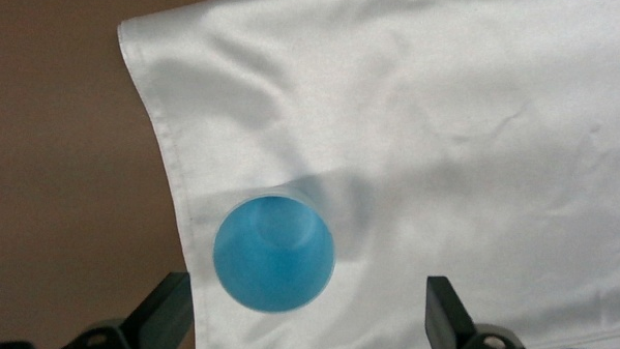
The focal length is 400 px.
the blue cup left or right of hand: Left.
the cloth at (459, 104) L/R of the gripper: Right.
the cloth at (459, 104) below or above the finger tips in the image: Above.
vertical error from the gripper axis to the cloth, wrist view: Up: 0.079 meters.
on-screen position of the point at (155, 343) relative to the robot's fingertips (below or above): Below.
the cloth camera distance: 0.323 meters.
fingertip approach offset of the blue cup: 0.160 meters.
